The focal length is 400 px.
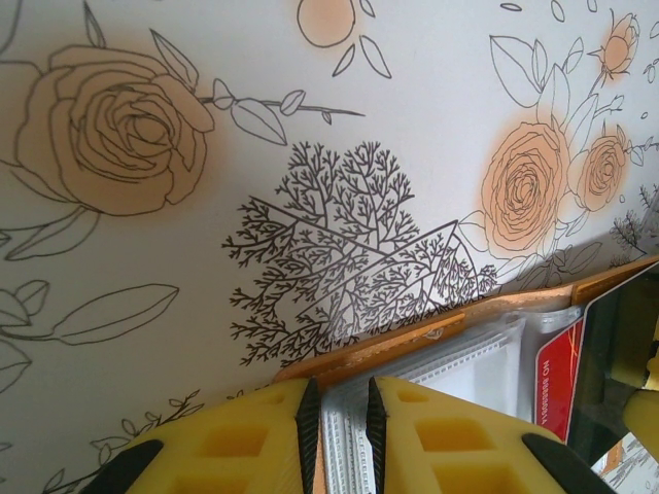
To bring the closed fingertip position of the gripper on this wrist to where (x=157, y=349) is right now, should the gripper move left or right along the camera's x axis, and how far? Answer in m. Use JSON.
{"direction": "left", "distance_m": 0.035}

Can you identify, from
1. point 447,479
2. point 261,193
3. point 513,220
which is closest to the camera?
point 447,479

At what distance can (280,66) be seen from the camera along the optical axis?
7.3 centimetres

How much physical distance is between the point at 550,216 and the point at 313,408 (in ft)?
0.318

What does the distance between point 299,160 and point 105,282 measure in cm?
4.1

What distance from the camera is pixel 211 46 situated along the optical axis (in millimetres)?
67

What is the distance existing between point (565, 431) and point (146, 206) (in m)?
0.155

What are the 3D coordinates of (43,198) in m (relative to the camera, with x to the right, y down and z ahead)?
(-0.044, -0.008, 0.061)

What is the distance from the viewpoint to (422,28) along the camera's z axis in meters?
0.087

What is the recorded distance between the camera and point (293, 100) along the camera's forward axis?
76 millimetres

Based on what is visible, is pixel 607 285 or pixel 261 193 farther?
pixel 607 285

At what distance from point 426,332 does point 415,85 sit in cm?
6.2

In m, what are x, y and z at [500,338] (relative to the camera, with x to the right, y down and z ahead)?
(0.048, 0.026, 0.113)

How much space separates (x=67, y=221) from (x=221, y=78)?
0.034 meters

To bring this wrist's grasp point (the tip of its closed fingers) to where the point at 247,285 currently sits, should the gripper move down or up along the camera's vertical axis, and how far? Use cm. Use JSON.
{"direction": "up", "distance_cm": 2.7}

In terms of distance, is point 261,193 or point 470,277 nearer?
point 261,193

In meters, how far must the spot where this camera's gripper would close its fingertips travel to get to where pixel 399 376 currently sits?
0.015

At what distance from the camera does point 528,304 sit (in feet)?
0.406

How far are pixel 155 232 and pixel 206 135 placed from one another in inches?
0.75

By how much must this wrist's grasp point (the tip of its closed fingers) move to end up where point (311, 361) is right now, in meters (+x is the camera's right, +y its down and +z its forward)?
(-0.007, -0.008, 0.000)

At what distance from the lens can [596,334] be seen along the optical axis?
13.6 centimetres

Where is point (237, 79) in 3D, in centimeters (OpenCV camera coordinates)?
(-1.7, -3.0, 7.0)

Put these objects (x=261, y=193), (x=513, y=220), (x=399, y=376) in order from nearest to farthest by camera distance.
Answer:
(x=261, y=193) < (x=399, y=376) < (x=513, y=220)

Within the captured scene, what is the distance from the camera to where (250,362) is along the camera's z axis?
0.086m

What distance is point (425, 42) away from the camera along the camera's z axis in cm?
8.8

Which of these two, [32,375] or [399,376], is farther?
[399,376]

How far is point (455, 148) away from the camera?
10.0cm
